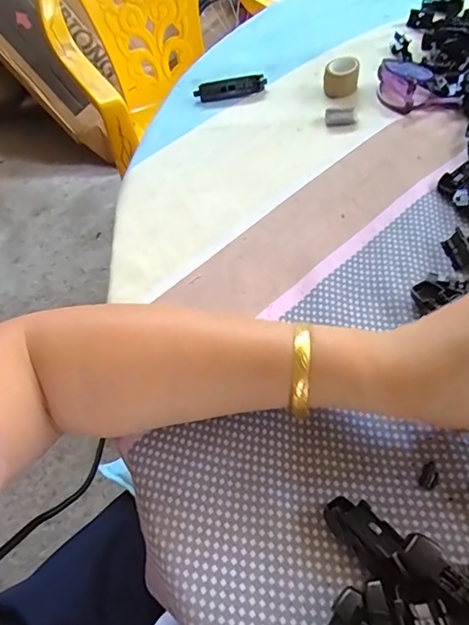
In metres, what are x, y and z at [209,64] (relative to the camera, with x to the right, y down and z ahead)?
(-0.028, -0.283, 0.553)

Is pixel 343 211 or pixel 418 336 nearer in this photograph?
pixel 418 336

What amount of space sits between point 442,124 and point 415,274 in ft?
0.619

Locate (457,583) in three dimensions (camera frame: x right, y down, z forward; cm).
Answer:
(10.5, 12.7, 22.8)

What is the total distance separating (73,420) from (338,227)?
0.797ft

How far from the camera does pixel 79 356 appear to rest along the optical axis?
0.877 feet

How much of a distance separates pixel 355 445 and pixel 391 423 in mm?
26

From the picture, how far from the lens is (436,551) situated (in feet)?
0.764

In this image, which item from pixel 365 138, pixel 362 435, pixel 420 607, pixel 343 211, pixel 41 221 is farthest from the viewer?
pixel 41 221

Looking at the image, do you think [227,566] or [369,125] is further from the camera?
[369,125]

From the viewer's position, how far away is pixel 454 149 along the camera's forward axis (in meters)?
0.431

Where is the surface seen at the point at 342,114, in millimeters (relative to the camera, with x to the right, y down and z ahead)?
(103, -188, 463)

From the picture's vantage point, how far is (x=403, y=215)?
15.39 inches

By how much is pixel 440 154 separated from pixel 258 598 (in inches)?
14.89

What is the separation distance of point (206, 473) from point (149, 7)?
1295mm

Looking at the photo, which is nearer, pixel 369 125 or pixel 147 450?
pixel 147 450

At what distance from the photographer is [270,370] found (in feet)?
0.850

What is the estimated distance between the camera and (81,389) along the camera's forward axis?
0.888ft

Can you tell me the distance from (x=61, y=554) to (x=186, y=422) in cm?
33.5

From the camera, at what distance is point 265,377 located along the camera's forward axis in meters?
0.261

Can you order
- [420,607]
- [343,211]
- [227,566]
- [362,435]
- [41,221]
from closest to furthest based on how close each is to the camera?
[420,607], [227,566], [362,435], [343,211], [41,221]

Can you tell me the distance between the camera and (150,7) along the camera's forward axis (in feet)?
4.025

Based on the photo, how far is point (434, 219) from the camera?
1.268 feet
